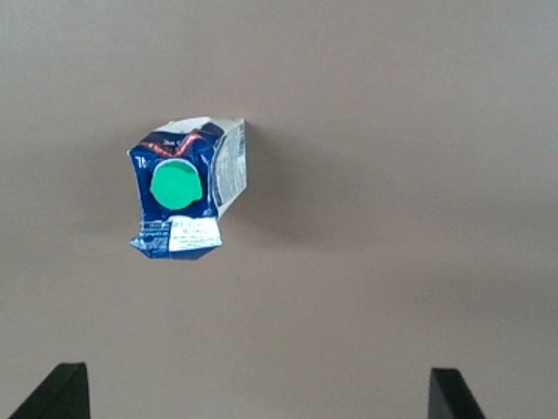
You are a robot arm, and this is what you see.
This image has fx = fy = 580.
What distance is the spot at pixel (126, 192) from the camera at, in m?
0.594
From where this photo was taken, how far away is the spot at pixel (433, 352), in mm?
620
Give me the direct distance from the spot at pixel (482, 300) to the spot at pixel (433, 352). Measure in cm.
7.7
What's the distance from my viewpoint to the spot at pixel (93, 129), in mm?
580
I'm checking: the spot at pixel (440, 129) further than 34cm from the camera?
yes
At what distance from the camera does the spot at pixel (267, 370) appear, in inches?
25.0
